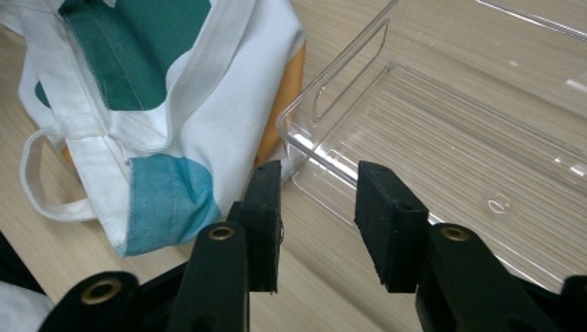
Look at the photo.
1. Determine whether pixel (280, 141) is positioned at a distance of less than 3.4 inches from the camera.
no
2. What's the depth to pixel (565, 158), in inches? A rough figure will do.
9 inches
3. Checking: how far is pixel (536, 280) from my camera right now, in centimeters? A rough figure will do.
18 centimeters
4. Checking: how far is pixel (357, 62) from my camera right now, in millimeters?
275 millimeters
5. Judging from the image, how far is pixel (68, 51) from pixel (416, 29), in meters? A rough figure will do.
0.33 meters
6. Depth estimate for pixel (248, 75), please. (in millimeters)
183 millimeters
